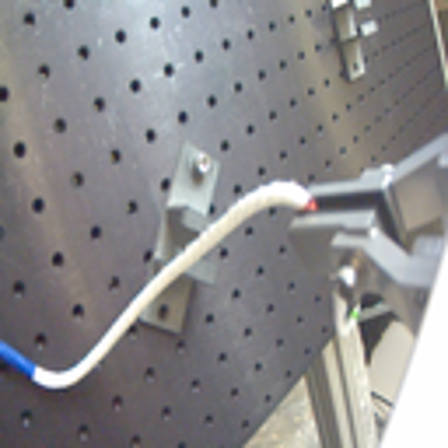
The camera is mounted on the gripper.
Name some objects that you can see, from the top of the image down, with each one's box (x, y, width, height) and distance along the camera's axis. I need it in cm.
grey metal bracket: [329, 0, 49, 80]; 32.4 cm
grey metal bracket: [140, 144, 80, 188]; 23.0 cm

